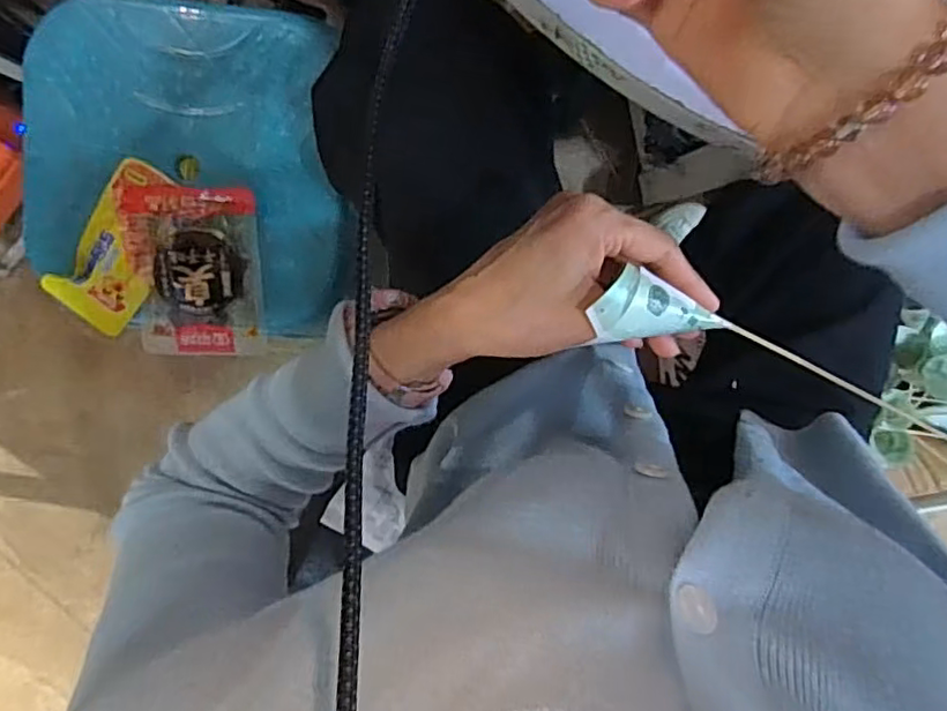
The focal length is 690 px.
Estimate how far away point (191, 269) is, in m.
0.56
